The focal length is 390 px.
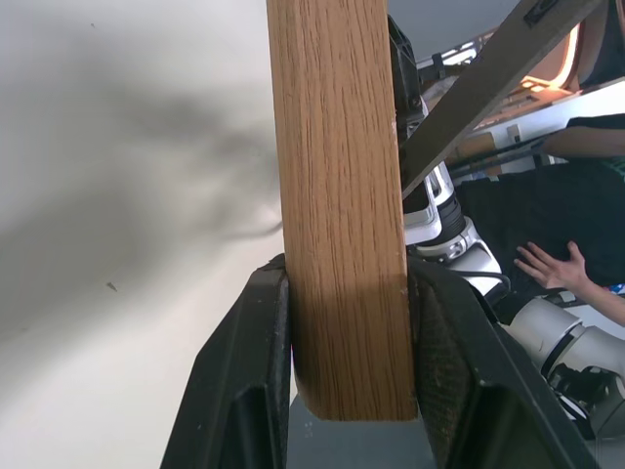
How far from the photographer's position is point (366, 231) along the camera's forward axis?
8.1cm

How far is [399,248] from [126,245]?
0.181 metres

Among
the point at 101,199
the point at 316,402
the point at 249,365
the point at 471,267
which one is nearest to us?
the point at 249,365

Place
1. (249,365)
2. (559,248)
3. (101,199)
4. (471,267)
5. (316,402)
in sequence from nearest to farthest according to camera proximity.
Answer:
(249,365) → (316,402) → (101,199) → (471,267) → (559,248)

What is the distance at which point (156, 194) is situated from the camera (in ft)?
0.792

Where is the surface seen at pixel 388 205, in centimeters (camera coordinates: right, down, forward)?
(1.6, -0.7, 8.2)

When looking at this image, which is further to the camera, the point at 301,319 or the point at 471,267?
the point at 471,267

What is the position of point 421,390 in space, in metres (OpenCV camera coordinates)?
(0.022, 0.031, 0.077)

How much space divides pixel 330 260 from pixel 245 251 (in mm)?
227

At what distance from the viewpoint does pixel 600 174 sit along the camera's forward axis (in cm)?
93.2

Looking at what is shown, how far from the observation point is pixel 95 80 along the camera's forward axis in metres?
0.220

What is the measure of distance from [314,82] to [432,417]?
7.3 cm

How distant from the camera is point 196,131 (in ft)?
0.935

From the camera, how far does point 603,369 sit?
11.92 inches

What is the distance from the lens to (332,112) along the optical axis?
0.084 metres

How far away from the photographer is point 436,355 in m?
0.069

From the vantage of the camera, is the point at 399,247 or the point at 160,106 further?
the point at 160,106

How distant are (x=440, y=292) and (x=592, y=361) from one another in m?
0.323

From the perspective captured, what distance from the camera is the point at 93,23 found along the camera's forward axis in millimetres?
225

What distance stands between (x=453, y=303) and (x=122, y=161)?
21.5cm

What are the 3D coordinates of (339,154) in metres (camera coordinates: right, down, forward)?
(0.006, -0.018, 0.083)

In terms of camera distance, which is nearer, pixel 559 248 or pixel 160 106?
pixel 160 106
